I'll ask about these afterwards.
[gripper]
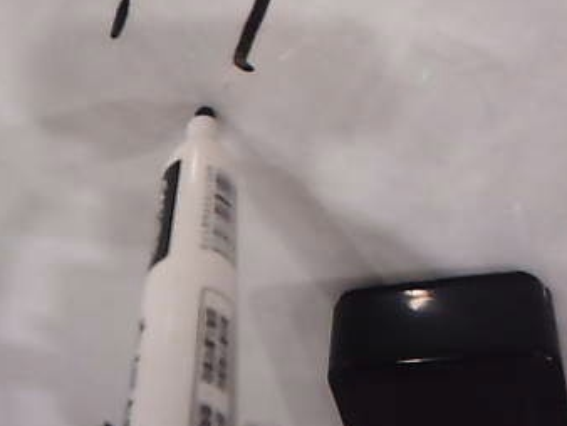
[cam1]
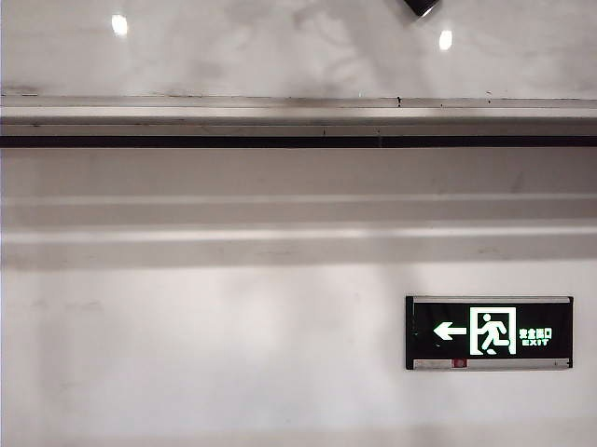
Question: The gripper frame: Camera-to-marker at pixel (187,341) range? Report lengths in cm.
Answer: 10.5 cm

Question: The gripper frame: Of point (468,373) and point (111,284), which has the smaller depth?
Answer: Point (468,373)

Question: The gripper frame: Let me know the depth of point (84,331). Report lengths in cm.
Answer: 21.6 cm

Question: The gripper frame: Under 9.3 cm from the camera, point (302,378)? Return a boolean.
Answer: False

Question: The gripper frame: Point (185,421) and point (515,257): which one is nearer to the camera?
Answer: Point (185,421)

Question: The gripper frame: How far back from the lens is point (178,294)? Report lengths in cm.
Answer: 11.3 cm

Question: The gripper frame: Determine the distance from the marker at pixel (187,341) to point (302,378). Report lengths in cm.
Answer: 10.9 cm

